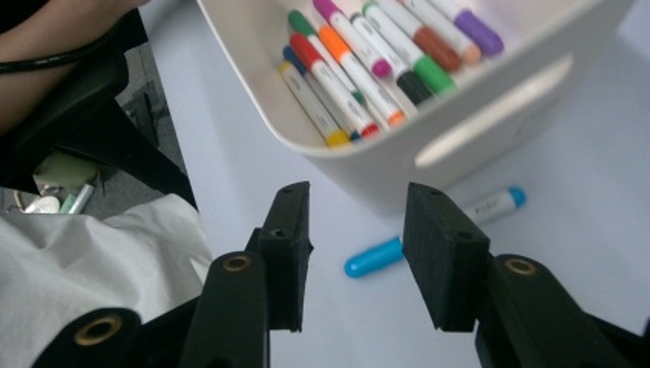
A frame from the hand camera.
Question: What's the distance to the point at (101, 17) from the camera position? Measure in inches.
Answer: 14.6 in.

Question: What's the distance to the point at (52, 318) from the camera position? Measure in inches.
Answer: 12.9 in.

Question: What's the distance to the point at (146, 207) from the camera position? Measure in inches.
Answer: 18.0 in.

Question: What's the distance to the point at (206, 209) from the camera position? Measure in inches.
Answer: 12.7 in.

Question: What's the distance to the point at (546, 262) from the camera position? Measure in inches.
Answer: 8.5 in.

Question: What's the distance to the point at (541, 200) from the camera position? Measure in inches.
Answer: 9.0 in.

